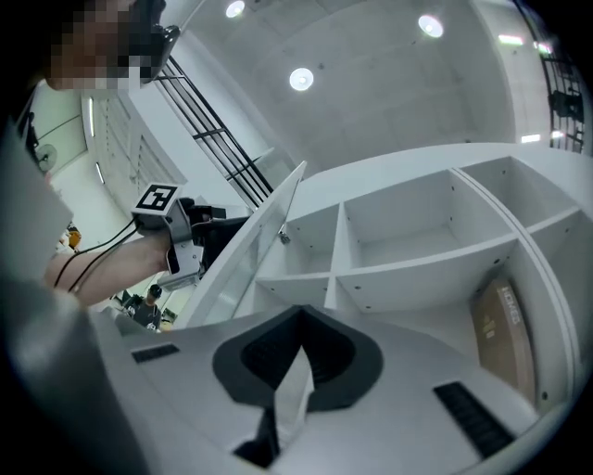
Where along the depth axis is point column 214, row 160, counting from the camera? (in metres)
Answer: 1.841 m.
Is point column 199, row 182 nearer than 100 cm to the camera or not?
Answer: No.
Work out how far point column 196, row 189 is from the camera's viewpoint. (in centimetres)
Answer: 133.2 cm.
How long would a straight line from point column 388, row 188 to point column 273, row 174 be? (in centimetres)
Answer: 408.6 cm.
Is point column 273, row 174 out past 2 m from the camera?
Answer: Yes.
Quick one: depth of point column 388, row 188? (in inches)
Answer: 16.4 in.
